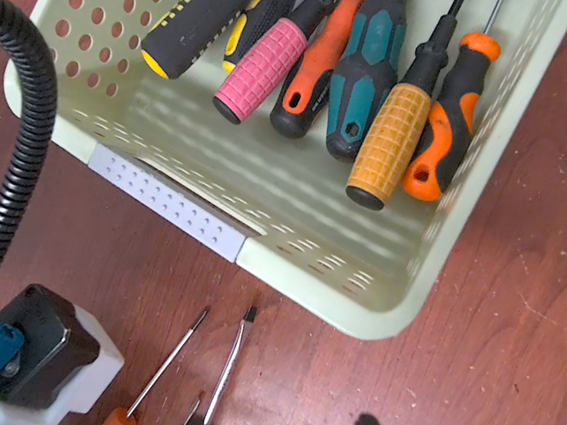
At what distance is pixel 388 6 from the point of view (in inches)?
8.84

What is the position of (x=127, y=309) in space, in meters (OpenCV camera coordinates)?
(-0.094, 0.054, 0.281)

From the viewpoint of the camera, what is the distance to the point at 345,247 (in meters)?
0.242

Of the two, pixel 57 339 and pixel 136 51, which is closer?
pixel 57 339

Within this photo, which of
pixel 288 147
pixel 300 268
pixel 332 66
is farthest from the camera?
pixel 288 147

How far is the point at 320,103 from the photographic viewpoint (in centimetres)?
24.2

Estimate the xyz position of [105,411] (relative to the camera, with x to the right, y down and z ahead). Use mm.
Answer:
(-106, 110, 280)

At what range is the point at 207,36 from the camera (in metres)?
0.240

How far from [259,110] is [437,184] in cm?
11.1

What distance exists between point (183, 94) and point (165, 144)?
32 millimetres

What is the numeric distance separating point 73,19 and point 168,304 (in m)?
0.155

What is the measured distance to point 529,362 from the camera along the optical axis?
21.8 centimetres

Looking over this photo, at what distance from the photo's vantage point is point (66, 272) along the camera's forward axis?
29.5 centimetres

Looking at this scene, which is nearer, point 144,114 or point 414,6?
point 414,6

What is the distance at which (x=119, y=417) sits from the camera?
0.877 ft

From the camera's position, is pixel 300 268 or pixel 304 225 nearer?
pixel 300 268

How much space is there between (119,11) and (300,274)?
186 mm

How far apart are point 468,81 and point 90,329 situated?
20.3 cm

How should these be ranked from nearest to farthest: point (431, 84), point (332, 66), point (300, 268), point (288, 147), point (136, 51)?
point (300, 268), point (431, 84), point (332, 66), point (288, 147), point (136, 51)

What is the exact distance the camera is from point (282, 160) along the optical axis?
260 mm

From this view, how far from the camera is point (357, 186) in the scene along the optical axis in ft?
0.672

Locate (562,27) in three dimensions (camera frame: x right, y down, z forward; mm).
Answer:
(93, -58, 147)

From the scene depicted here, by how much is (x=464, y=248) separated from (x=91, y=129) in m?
0.191
